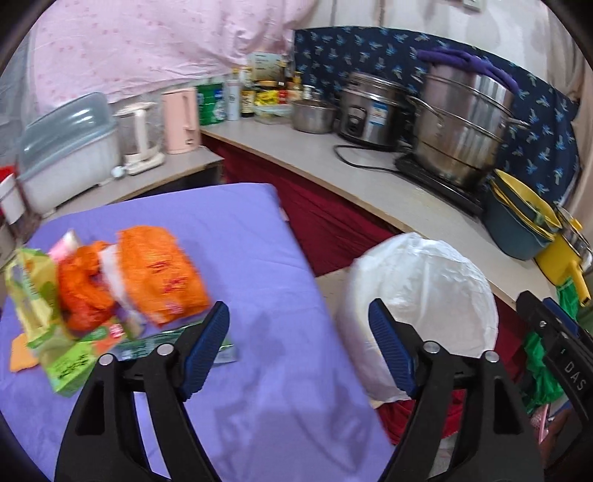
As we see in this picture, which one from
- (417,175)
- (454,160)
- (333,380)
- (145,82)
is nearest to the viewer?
(333,380)

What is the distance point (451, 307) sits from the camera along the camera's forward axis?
1.128 feet

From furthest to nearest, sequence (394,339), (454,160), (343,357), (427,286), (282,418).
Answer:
(454,160) > (427,286) > (343,357) > (282,418) > (394,339)

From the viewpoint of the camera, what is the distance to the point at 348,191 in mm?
455

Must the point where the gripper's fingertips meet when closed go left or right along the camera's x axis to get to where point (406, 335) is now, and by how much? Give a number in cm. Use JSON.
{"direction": "right", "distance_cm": 4.3}

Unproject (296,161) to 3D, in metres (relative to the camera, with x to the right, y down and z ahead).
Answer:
(-0.002, -0.201, 0.554)

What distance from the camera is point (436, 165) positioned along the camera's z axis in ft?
1.582

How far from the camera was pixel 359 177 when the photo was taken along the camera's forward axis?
517 mm

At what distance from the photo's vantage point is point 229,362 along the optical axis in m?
0.217

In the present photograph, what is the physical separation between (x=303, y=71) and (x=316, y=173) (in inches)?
35.34

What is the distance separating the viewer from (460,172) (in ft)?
1.476

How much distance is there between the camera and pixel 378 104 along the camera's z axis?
0.596 meters

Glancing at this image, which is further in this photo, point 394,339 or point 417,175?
point 417,175

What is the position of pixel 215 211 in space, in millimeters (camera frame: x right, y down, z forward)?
(-158, -56, 418)

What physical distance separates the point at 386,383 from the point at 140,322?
1.014 ft

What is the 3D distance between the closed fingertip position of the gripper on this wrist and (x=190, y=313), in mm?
138

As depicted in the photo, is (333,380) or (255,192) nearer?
(333,380)

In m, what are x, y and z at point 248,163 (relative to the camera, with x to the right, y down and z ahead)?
(-0.161, -0.255, 0.715)

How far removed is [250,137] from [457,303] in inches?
28.84

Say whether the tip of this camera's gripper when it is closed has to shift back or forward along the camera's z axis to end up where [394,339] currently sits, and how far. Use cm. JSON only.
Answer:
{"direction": "back", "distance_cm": 5.1}

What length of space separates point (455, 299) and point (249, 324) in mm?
360

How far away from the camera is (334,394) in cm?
20.7

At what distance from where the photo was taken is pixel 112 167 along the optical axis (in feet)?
1.701

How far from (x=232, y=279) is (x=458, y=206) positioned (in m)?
0.558

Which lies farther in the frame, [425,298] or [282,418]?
[425,298]

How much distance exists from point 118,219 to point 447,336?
696 millimetres

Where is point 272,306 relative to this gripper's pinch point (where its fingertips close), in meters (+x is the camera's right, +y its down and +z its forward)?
(-0.031, 0.051, 0.154)
